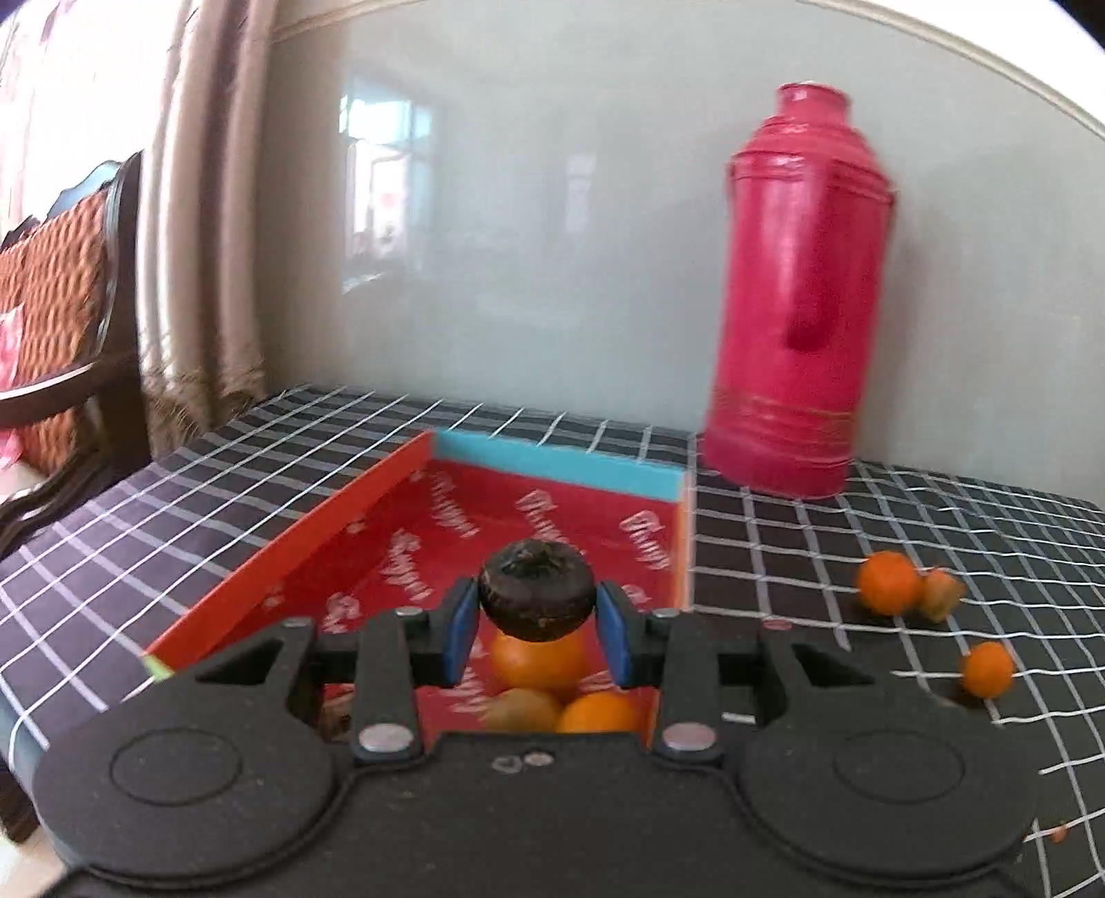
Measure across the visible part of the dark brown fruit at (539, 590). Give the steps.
Physical span ≈ 3.0 cm
Edges: (479, 590), (594, 590)
Span in the image = 594 - 479 = 115 px
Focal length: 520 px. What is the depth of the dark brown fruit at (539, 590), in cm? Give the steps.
Depth = focal length * physical span / span in the image = 520 * 3.0 / 115 = 13.6 cm
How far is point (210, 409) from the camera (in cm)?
56.0
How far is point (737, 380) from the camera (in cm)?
40.8
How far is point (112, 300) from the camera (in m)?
0.525
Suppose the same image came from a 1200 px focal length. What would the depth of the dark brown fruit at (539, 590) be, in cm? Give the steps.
Depth = focal length * physical span / span in the image = 1200 * 3.0 / 115 = 31.3 cm
